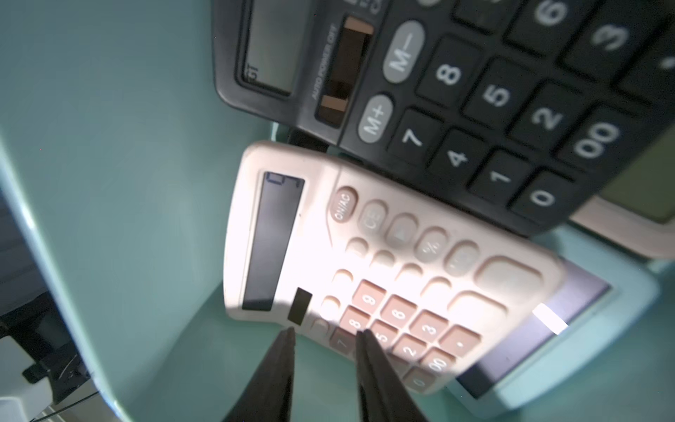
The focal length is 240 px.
Which side of the pink calculator at (401, 274), left or right, should a spoon go if it must sit between the pink calculator at (401, 274) and the black calculator at (511, 109) in the picture?
Answer:
right
For a time-of-flight sensor at the lens, would the black calculator at (511, 109) or the pink calculator at (401, 274) return its echo earlier? Answer the black calculator at (511, 109) or the pink calculator at (401, 274).
Answer:
the black calculator
Turn this photo upside down. Is the black calculator at (511, 109) then to the right or left of the gripper?
Answer:
left
